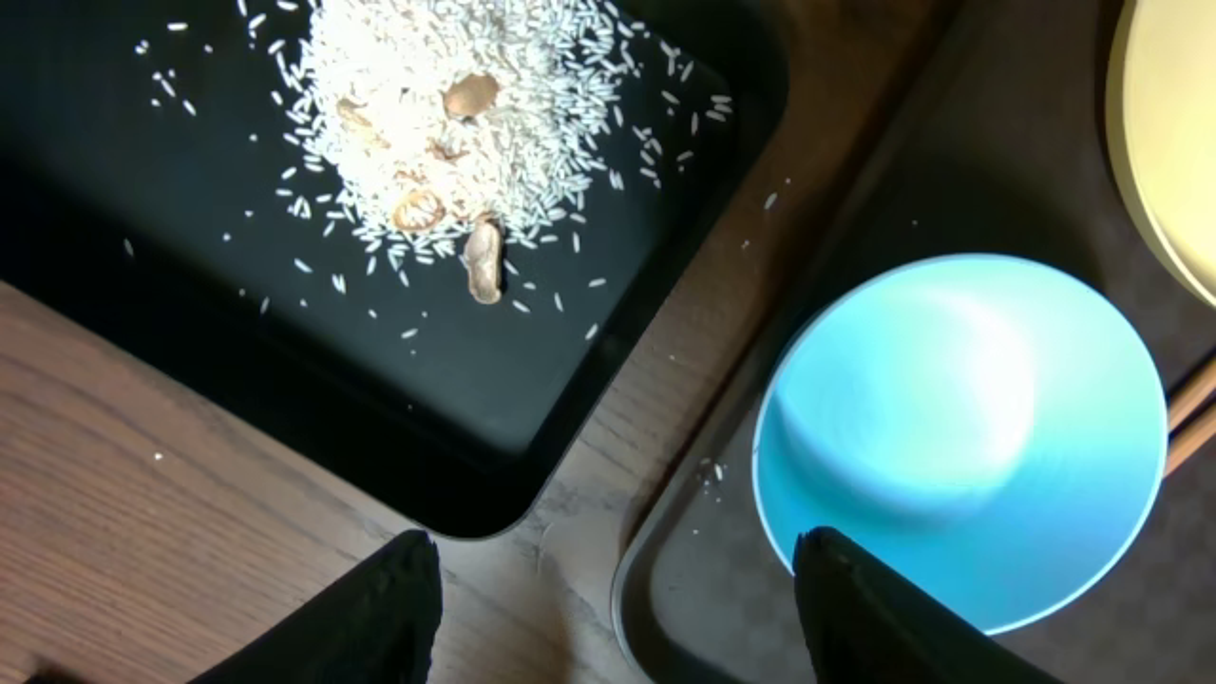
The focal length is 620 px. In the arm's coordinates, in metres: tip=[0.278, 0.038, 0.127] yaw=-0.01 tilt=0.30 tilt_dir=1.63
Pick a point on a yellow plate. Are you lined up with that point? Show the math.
Yellow plate: at (1163, 56)
Spot straight below the gripper: (618, 378)
Offset right in the image ~ 0.172 m
Offset up in the image ~ 0.111 m
Image right, in the arm's axes = (cos(yaw), sin(yaw)) = (cos(-0.01), sin(-0.01)) = (1.000, -0.010)
Image up, in the arm's axes = (-sin(yaw), cos(yaw)) = (0.010, 1.000)
Move = offset right * image right + offset up * image up = 0.172 * (1.000, -0.010) + 0.111 * (0.010, 1.000) = (0.173, 0.109) m
Target = tip + move = (0.278, 0.038) + (0.173, 0.109) = (0.451, 0.147) m
Distance to move = sqrt(0.173**2 + 0.109**2) = 0.204 m
Lined up (within 0.02 m)? 0.204 >= 0.02, so no
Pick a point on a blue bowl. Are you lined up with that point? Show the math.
Blue bowl: at (960, 430)
Spot straight below the gripper: (618, 378)
Offset right in the image ~ 0.126 m
Offset up in the image ~ -0.016 m
Image right, in the arm's axes = (cos(yaw), sin(yaw)) = (cos(-0.01), sin(-0.01)) = (1.000, -0.010)
Image up, in the arm's axes = (-sin(yaw), cos(yaw)) = (0.010, 1.000)
Move = offset right * image right + offset up * image up = 0.126 * (1.000, -0.010) + (-0.016) * (0.010, 1.000) = (0.126, -0.017) m
Target = tip + move = (0.278, 0.038) + (0.126, -0.017) = (0.404, 0.021) m
Distance to move = sqrt(0.126**2 + (-0.017)**2) = 0.127 m
Lined up (within 0.02 m)? 0.127 >= 0.02, so no
